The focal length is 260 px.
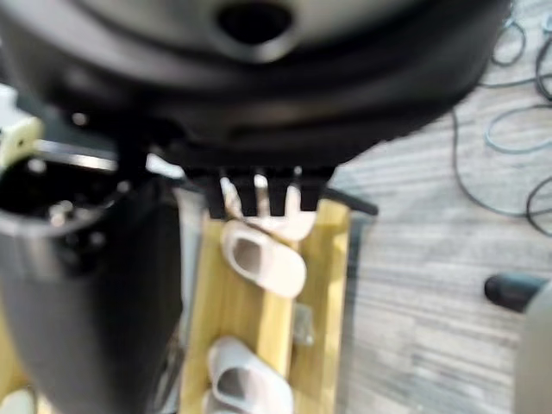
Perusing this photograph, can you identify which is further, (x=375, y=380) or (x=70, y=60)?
(x=375, y=380)

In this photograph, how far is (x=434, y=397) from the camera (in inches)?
19.87

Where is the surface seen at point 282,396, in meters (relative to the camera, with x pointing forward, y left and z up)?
(0.450, -0.017, -0.316)

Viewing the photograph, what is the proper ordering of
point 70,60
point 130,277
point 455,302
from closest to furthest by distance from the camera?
point 70,60, point 130,277, point 455,302

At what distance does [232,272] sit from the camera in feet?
1.984

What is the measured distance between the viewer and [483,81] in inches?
19.41

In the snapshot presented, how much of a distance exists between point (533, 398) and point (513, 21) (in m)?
0.621

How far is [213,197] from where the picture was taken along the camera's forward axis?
0.119m

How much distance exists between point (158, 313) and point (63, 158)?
55 millimetres

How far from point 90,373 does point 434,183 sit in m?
0.622

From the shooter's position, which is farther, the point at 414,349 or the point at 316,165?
the point at 414,349

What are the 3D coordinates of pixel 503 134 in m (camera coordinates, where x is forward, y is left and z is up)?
(0.465, -0.422, 0.148)

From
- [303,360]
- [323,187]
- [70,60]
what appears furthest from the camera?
[303,360]

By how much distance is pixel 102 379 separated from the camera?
0.080 meters

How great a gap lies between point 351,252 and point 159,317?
2.059ft

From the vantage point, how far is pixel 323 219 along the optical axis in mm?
627

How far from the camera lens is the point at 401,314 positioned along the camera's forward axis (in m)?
0.564

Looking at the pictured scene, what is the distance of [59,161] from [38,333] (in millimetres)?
49

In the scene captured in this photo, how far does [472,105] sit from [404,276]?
0.372m

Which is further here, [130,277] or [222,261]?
[222,261]

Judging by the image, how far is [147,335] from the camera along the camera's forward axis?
0.086 m

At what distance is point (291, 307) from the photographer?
1.566ft

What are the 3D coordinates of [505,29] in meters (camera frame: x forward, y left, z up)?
(0.471, -0.441, 0.351)
